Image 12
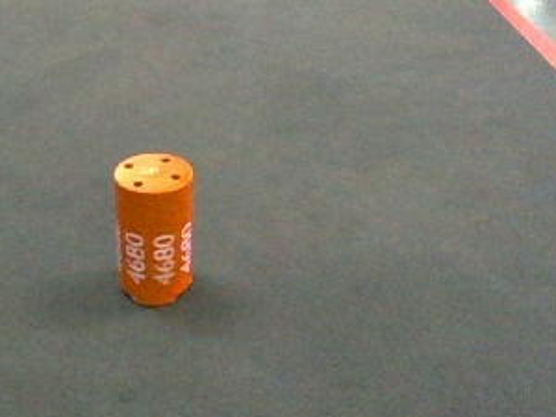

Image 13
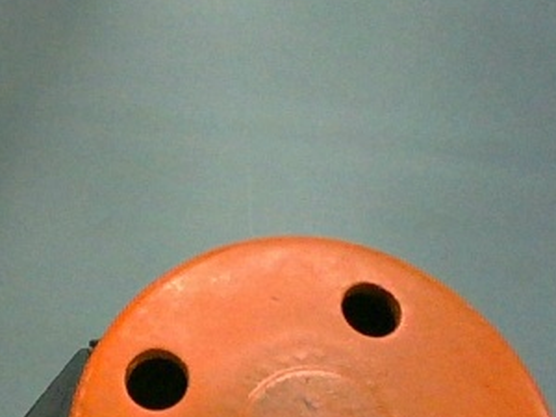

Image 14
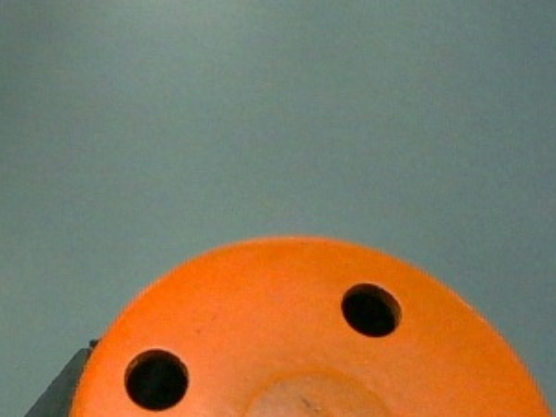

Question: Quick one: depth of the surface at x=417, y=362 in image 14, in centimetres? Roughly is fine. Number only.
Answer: 7

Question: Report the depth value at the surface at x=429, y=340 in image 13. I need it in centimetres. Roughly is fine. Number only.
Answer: 7

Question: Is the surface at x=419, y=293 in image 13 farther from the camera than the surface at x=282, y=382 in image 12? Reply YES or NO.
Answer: NO

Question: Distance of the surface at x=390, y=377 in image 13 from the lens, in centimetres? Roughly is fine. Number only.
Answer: 7

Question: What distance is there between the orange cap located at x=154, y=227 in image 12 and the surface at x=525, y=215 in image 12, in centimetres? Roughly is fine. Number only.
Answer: 28

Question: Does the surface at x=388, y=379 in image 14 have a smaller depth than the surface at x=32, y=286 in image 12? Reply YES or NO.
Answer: YES

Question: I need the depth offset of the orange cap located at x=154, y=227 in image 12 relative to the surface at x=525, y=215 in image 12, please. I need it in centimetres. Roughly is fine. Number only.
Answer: -15

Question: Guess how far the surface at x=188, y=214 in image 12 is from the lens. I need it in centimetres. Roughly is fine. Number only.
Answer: 41

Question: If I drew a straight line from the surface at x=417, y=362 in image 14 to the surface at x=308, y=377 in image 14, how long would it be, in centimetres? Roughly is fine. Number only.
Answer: 1

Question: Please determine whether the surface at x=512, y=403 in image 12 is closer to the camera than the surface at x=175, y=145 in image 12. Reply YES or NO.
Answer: YES

